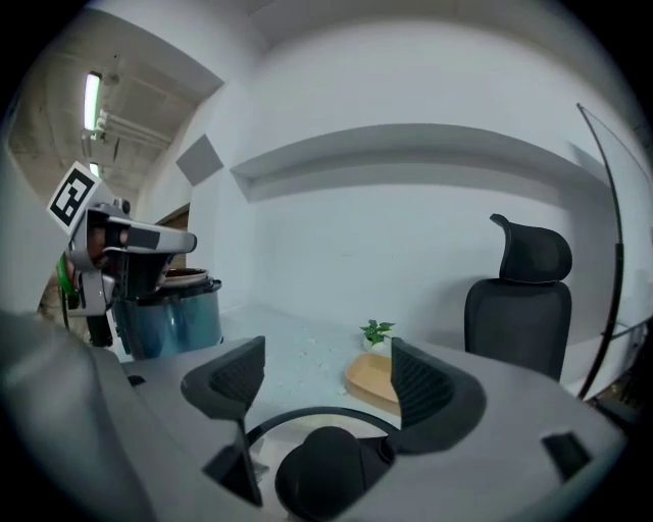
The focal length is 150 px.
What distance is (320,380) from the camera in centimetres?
29.2

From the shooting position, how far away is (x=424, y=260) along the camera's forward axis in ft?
1.61

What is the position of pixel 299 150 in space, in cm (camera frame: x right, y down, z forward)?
(-10.5, -47.0, 54.4)

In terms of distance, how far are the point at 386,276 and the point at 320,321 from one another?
13.26 inches

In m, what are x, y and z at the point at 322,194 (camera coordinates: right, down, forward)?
(-0.009, -0.302, 0.626)

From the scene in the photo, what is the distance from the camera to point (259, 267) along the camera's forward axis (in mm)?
773

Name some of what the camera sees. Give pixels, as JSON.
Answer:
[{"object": "black knob", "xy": [328, 473]}]

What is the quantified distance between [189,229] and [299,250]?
74.1 cm

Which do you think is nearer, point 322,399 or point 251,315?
point 322,399

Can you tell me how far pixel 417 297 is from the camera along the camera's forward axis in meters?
0.50

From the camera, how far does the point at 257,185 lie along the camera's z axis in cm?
76.6

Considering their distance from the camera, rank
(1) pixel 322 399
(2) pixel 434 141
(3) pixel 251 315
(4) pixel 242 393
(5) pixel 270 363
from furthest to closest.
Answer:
(3) pixel 251 315
(2) pixel 434 141
(5) pixel 270 363
(1) pixel 322 399
(4) pixel 242 393

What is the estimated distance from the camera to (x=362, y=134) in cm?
43.4

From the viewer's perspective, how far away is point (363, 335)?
490mm

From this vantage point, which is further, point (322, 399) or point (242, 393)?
point (322, 399)

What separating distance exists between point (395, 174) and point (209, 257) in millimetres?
898

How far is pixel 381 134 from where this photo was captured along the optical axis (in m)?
0.42

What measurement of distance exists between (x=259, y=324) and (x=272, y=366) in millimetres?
252
